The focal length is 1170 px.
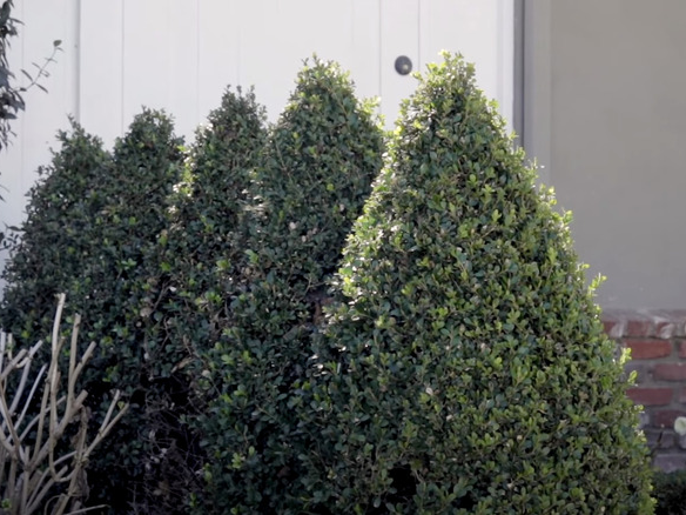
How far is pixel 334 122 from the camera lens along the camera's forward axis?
3319 millimetres

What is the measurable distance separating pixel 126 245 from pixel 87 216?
0.24 m

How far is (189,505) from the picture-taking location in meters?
3.27

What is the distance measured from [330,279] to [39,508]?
1.36 m

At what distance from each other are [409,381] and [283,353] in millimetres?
498

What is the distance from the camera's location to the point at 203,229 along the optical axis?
360 centimetres

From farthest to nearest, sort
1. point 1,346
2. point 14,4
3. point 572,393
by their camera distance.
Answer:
point 14,4, point 1,346, point 572,393

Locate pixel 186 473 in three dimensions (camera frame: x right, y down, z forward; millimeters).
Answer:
(-459, 631, 3439)

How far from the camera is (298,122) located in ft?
10.9

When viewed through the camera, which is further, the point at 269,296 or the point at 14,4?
the point at 14,4

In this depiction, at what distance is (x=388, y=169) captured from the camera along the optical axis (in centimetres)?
300

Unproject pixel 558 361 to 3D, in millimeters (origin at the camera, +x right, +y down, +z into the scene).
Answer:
(514, 248, 2793)

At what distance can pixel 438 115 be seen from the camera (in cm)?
295

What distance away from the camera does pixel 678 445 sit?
5.06 metres

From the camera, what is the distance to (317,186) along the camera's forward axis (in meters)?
3.27

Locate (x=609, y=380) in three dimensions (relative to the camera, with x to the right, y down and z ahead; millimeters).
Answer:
(641, 296, 2819)

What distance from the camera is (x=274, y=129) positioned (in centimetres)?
338

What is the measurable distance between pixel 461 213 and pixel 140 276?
132cm

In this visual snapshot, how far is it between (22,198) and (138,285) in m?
1.29

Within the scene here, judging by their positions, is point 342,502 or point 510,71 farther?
point 510,71

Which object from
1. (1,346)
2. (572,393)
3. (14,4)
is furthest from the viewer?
(14,4)

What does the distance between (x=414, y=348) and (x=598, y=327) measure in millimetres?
467
